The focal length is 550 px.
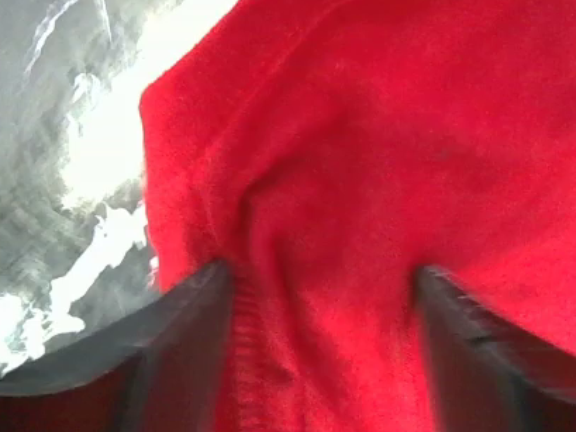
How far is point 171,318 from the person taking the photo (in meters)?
0.103

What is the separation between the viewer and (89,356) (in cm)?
8.5

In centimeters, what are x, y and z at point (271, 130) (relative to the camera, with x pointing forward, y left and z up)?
(13.0, 0.4, 2.0)

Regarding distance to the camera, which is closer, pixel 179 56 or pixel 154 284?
pixel 179 56

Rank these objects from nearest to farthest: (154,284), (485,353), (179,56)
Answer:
(485,353) → (179,56) → (154,284)

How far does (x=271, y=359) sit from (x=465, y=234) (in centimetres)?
6.0

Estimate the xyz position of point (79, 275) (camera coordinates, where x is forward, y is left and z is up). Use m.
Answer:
(0.161, 0.059, -0.017)

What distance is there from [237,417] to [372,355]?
0.039m

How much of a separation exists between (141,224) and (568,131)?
4.40 inches

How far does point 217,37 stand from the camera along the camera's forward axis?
0.126m

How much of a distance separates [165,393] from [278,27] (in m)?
0.080

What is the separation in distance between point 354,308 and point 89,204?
77 millimetres

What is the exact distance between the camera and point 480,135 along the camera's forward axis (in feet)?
0.410

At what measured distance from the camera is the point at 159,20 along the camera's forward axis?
0.135m

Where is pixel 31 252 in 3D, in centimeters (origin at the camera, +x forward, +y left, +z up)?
(16.0, 7.2, -1.0)

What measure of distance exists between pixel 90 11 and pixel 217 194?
54mm

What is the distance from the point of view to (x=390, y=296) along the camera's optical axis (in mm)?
140

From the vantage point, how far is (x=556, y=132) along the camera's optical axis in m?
0.123

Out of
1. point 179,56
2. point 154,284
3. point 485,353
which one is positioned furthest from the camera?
point 154,284

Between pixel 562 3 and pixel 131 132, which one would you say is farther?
pixel 131 132

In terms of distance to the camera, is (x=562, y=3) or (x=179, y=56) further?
(x=179, y=56)

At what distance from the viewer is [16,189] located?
0.154 m

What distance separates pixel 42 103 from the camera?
0.475ft
